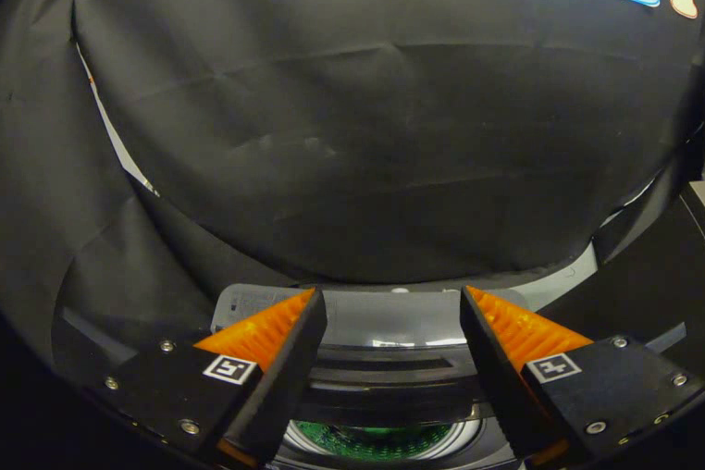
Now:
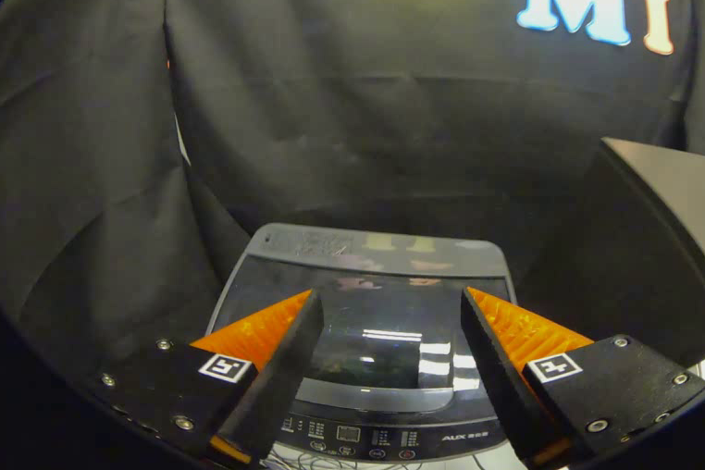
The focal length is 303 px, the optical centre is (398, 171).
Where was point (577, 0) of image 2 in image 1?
out of view
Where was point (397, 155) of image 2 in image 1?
[385, 145]
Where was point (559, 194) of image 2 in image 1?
[575, 174]
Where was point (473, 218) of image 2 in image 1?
[479, 205]
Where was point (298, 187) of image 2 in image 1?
[272, 193]
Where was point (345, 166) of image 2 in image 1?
[323, 163]
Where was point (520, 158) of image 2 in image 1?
[533, 138]
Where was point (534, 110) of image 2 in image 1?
[551, 81]
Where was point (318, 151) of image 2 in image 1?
[288, 150]
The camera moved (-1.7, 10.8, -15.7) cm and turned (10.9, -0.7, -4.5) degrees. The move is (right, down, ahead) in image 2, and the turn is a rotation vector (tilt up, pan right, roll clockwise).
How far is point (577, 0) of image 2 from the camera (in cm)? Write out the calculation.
Same point in image 1: out of view, so can't triangulate
Depth ~ 60.0 cm
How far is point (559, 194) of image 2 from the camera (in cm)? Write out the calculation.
Same point in image 1: (575, 174)
Lens distortion: too large to triangulate
Depth ~ 91.0 cm
